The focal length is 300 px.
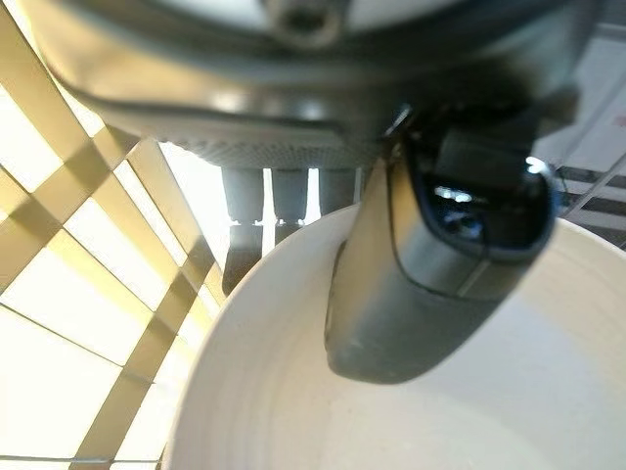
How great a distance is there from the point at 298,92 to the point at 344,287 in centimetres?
4.6

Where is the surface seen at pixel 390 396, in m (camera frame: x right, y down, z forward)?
(0.024, 0.056, 0.112)

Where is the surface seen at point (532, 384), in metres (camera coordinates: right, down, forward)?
(0.076, 0.050, 0.110)

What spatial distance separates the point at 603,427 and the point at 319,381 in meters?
0.102

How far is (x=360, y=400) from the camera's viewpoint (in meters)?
0.111

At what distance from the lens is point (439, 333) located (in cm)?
6.7

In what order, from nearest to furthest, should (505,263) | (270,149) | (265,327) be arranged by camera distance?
(505,263), (270,149), (265,327)

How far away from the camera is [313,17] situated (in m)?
0.044

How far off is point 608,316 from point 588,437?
43 mm

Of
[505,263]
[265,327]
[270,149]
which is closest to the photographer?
[505,263]

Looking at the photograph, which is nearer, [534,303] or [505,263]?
[505,263]

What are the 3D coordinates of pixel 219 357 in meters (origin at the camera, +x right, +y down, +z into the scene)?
(-0.032, 0.033, 0.090)

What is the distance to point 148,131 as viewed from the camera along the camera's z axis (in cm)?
6.9

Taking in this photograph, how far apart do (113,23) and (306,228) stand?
0.063 meters

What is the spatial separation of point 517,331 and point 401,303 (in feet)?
0.261

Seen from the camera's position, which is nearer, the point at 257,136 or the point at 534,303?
the point at 257,136

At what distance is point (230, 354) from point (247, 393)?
16 millimetres

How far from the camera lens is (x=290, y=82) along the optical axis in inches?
2.03

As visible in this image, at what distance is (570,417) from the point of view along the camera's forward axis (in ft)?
0.345

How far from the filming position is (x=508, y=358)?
0.372 ft

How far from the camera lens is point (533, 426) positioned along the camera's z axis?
108mm

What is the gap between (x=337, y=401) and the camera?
0.363 feet

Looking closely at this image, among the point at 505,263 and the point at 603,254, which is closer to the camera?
the point at 505,263
